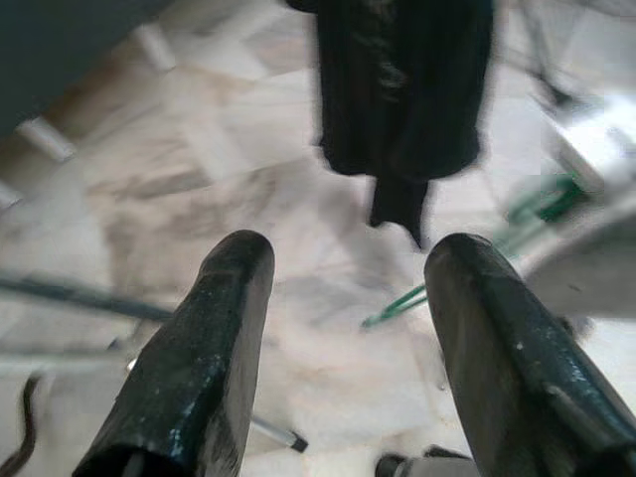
Say which is more distant from the camera: point (358, 243) or point (114, 455). point (358, 243)
Say which is more distant from the camera: point (180, 188) or point (326, 154). point (180, 188)
Say which is more distant from the camera: point (474, 245) or point (119, 197). point (119, 197)
How far away from the viewer does point (24, 114) sit? Measure in m. Just the number. 0.896
Find the distance between point (119, 197) and point (114, 455). Measure in m. Just the number. 1.118
